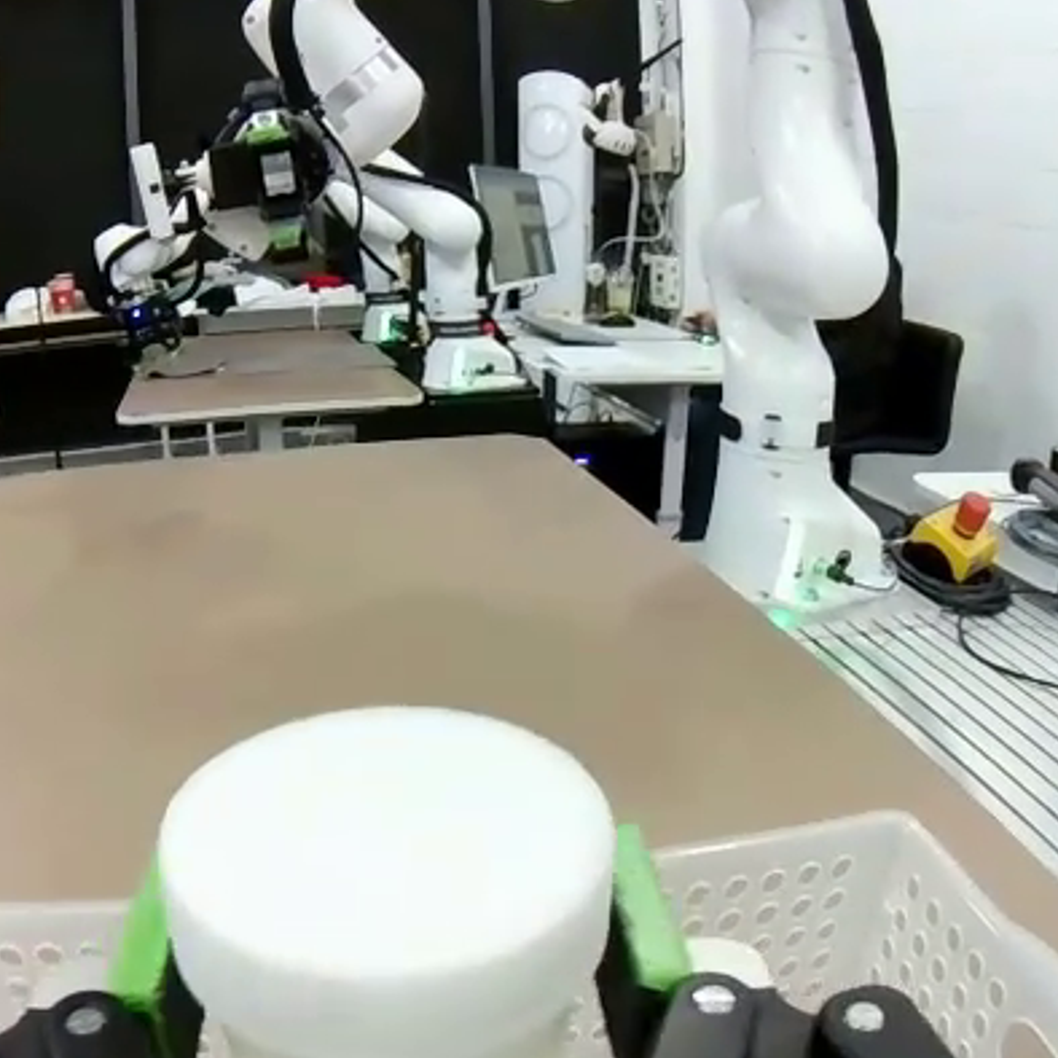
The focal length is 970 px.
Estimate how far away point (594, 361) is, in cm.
206.7
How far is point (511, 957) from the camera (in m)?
0.091
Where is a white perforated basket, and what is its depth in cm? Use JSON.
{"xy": [847, 903], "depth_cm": 26.1}
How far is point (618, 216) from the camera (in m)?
4.890
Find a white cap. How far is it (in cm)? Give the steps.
Position in the image: (388, 876)
Opposite edges: (165, 888), (608, 888)
Size in pixels = 608 - 165 = 443 px
Real size ≈ 4.8 cm
Depth = focal length * real size / size in pixels = 970 * 4.8 / 443 = 10.5 cm
